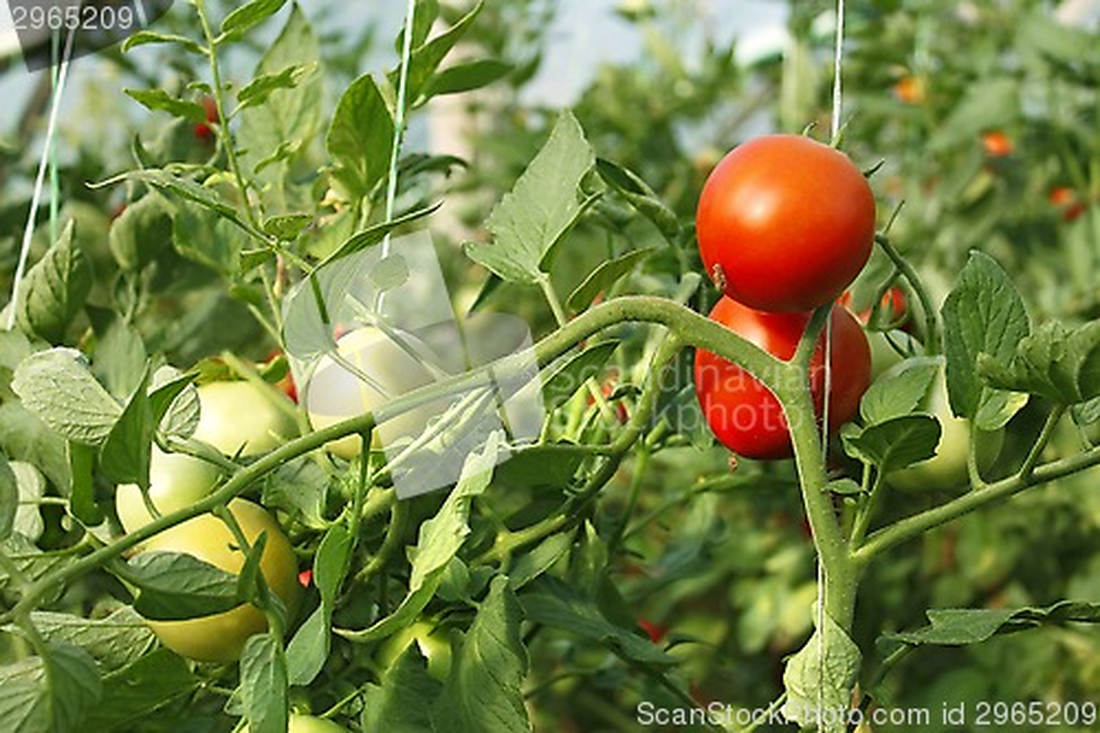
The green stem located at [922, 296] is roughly 0.4 cm across.
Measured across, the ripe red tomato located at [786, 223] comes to 6.8 cm.
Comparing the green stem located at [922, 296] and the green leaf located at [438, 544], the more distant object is the green stem.
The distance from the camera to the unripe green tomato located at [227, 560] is 82.7 cm.
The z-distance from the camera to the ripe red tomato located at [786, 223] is 83.1 cm.
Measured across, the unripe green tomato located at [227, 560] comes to 6.2 cm.
